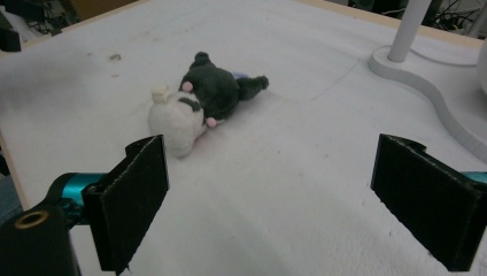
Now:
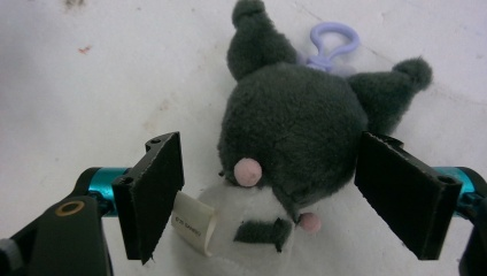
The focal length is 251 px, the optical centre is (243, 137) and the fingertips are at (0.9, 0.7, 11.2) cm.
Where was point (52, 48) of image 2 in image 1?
[94, 75]
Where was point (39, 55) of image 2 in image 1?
[85, 77]
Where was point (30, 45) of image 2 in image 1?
[80, 73]
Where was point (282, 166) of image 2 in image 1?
[201, 87]
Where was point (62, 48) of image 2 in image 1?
[100, 75]
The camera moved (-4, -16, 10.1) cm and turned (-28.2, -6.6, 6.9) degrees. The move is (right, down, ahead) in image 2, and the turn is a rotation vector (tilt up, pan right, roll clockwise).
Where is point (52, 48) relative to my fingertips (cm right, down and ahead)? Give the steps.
Match in image 1: (94, 75)
Lens distortion: small
Corrected for the turn = (94, 75) rotated by (28.2, 6.6, -6.9) degrees = (82, -54)
Disparity in y = -54 - 48 = -102 px
Pixels from centre = -54 - 137 = -191 px
Depth = (focal length * move down - pixels from centre * move ahead) / disparity = (251 * (-16) - (-191) * 10.1) / (-102) = (-4016 - (-1929.1)) / (-102) = -2086.9 / (-102) = 20.5 cm
Right of the camera ~ -15.8 cm
Down from the camera ~ -7.3 cm
From the fingertips = (right, down, depth) - fingertips = (-15.8, -7.3, 20.5) - (0.9, 0.7, 11.2) = (-16.7, -8.0, 9.3) cm
If I closed now, would that point be between the fingertips? no
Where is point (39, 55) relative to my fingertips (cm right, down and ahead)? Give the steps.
Match in image 1: (85, 77)
Lens distortion: small
Corrected for the turn = (85, 77) rotated by (28.2, 6.6, -6.9) degrees = (74, -49)
Disparity in y = -49 - 55 = -104 px
Pixels from centre = -49 - 137 = -186 px
Depth = (focal length * move down - pixels from centre * move ahead) / disparity = (251 * (-16) - (-186) * 10.1) / (-104) = (-4016 - (-1878.6)) / (-104) = -2137.4 / (-104) = 20.6 cm
Right of the camera ~ -16.9 cm
Down from the camera ~ -6.8 cm
From the fingertips = (right, down, depth) - fingertips = (-16.9, -6.8, 20.6) - (0.9, 0.7, 11.2) = (-17.8, -7.5, 9.4) cm
If I closed now, would that point be between the fingertips? no
